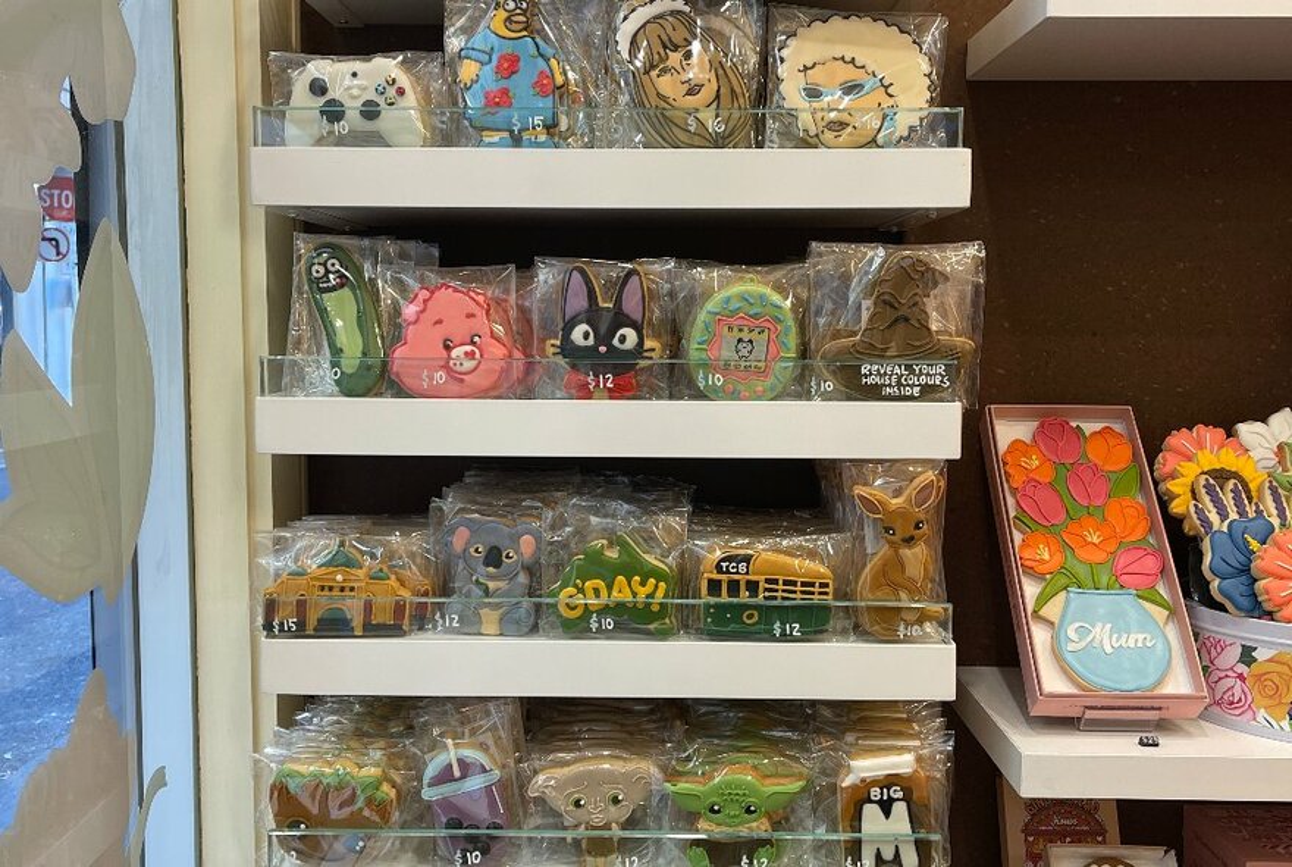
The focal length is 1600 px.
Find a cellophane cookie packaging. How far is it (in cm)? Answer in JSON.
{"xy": [893, 544], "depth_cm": 104.8}
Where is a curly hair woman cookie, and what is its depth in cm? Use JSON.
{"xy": [853, 81], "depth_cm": 105.2}
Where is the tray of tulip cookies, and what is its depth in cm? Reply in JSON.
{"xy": [1088, 567], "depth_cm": 111.9}
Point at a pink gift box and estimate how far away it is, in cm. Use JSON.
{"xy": [1024, 587], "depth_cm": 111.9}
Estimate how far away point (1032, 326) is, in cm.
121.7
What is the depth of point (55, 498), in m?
0.872
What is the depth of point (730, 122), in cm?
104.3
